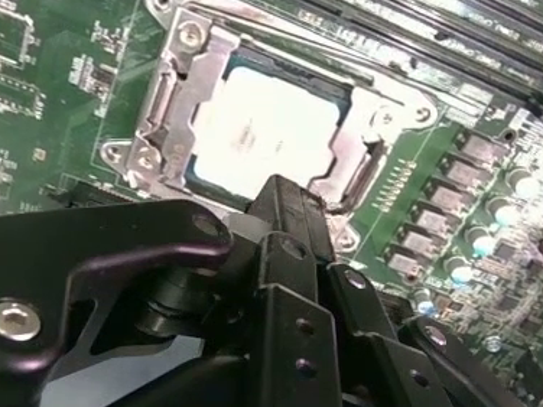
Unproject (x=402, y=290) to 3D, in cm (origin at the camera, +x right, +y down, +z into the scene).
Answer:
(5.4, 3.7, 23.9)

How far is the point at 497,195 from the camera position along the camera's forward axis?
0.217m

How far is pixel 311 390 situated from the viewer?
0.077m

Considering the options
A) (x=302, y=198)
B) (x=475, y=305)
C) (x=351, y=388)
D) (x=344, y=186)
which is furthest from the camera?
(x=475, y=305)

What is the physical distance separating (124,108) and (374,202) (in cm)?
9.8

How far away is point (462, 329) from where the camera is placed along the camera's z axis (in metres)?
0.247

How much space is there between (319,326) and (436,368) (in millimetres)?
31

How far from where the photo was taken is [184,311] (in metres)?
0.106

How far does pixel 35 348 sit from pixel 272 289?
0.043m

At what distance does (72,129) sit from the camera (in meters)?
0.204

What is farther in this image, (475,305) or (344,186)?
(475,305)

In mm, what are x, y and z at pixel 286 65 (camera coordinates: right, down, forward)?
(5, -44, 189)

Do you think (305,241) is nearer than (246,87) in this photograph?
Yes

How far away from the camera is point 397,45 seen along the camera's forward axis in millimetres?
190

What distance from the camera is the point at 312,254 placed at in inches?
4.89

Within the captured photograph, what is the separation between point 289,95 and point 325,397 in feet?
0.427

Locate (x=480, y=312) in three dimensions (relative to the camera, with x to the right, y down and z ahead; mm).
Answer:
(89, 47, 244)

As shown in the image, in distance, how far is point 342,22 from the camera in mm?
186

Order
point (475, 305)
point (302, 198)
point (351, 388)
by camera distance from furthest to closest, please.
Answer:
1. point (475, 305)
2. point (302, 198)
3. point (351, 388)

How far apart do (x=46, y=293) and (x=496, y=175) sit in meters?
0.181

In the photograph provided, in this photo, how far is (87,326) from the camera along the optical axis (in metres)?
0.091

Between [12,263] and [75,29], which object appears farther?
[75,29]

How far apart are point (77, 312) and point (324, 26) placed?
0.131m
